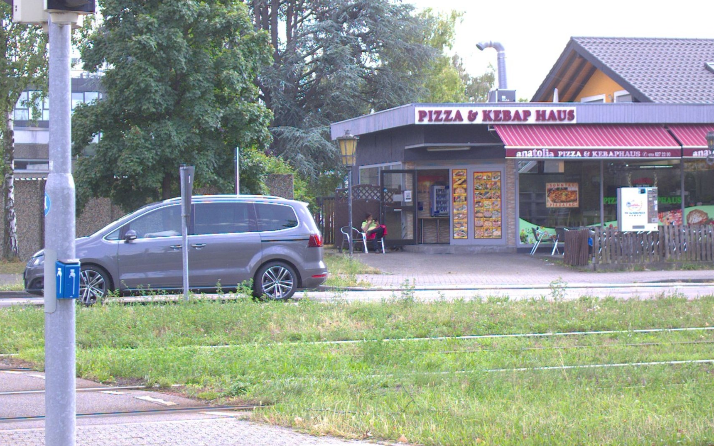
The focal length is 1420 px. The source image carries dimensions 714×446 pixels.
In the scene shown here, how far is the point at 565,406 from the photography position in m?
9.77

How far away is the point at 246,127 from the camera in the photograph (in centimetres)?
3326

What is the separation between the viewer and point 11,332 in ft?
50.4

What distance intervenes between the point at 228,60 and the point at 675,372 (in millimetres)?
23035

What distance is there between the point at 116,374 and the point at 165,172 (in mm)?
20569

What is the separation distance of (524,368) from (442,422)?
3.68 metres

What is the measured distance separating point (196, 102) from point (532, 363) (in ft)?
70.9

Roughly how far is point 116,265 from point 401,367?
9.85 meters

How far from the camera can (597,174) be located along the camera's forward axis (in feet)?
145

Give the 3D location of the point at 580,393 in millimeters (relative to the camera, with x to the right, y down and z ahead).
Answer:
(1642, 1244, 10490)

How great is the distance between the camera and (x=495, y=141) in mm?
38059

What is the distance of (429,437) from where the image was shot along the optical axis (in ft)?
27.6

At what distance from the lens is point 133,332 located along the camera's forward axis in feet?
50.0

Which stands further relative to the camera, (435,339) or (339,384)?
(435,339)

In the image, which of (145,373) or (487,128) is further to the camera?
(487,128)

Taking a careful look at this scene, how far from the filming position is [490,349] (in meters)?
14.5

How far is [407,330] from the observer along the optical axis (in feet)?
53.4

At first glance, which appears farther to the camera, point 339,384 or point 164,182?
point 164,182

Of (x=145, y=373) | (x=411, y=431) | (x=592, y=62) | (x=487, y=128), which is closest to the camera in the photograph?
(x=411, y=431)

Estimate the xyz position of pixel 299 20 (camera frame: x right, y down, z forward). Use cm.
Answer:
(-278, -973, 6864)

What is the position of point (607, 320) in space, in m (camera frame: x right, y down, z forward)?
(2.95, 1.14, 16.82)

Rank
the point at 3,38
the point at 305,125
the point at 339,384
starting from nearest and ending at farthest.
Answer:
the point at 339,384
the point at 3,38
the point at 305,125

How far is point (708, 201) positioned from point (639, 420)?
31252mm
